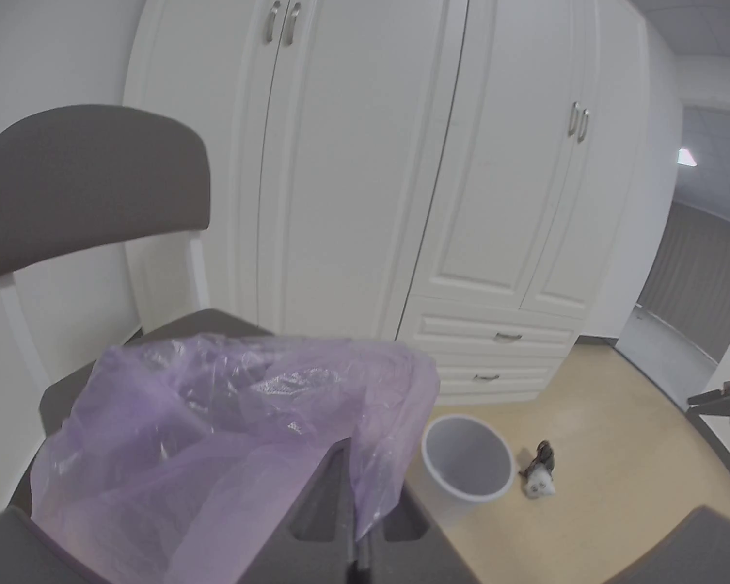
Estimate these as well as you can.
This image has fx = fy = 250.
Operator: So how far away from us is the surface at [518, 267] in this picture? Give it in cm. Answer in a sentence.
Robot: The camera is 68.5 cm from the surface at [518, 267].
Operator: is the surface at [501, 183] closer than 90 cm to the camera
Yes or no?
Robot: yes
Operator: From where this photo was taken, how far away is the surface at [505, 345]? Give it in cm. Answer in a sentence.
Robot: The surface at [505, 345] sits about 80.2 cm away.
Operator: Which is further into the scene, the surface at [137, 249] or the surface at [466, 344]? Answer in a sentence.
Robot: I'd go with the surface at [466, 344].
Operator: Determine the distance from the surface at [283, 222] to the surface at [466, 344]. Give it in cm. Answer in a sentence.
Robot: The distance is about 65.5 cm.
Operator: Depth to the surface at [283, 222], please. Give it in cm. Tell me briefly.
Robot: 56.3 cm, roughly.
